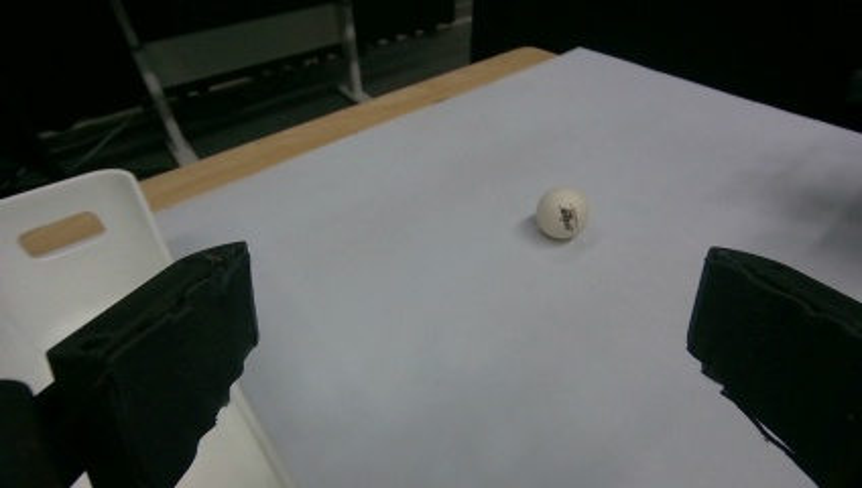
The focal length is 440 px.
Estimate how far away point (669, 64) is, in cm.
82.9
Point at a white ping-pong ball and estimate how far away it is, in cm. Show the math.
Location: (564, 208)
Endpoints: (537, 213), (588, 213)
Apparent size = 588 − 537 = 51 px
True size ≈ 3.8 cm
Depth = focal length × true size / apparent size = 440 × 3.8 / 51 = 32.8 cm
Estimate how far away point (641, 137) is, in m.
0.47
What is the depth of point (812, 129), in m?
0.48
